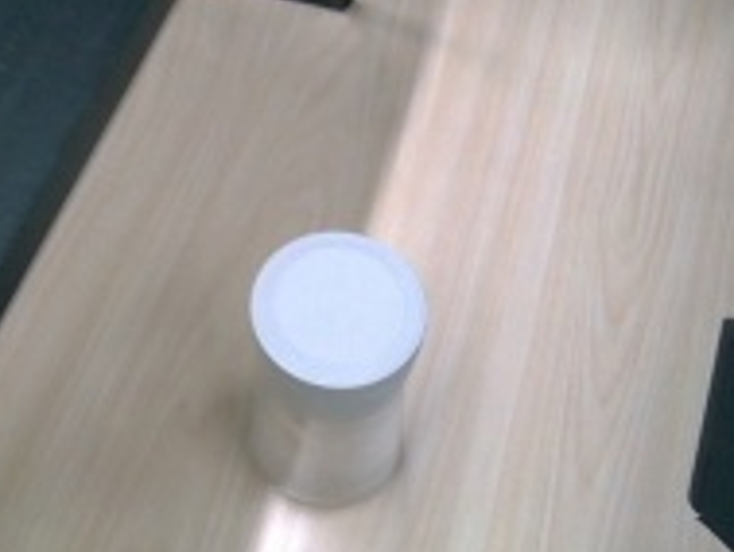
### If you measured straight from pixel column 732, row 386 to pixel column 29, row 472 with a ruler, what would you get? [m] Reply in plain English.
Pixel column 29, row 472 lies at a distance from pixel column 732, row 386 of about 0.426 m.

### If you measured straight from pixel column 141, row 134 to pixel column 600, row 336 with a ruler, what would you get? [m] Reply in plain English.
Pixel column 600, row 336 lies at a distance from pixel column 141, row 134 of about 0.322 m.

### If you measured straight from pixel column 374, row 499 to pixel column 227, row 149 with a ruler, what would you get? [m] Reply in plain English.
Pixel column 227, row 149 lies at a distance from pixel column 374, row 499 of about 0.255 m.

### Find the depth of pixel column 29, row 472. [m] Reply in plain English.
In camera coordinates, pixel column 29, row 472 has a depth of 0.444 m.

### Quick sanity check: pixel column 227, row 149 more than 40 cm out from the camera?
Yes

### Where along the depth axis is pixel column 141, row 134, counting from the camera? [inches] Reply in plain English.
Relative to the camera, pixel column 141, row 134 sits at a depth of 22.5 in.

